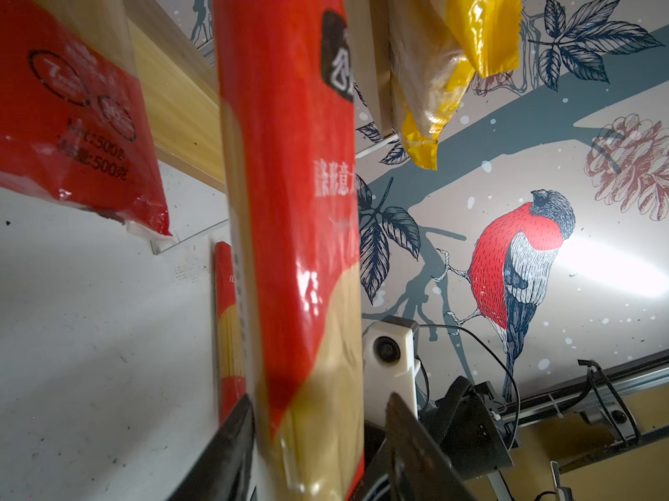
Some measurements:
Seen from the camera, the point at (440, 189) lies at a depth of 64 cm.
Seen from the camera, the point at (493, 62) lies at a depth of 12 cm.
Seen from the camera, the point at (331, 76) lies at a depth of 7 cm.
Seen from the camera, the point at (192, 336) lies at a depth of 36 cm.
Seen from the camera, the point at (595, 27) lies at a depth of 56 cm.
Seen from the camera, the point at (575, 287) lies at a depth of 64 cm.
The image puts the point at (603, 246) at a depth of 62 cm.
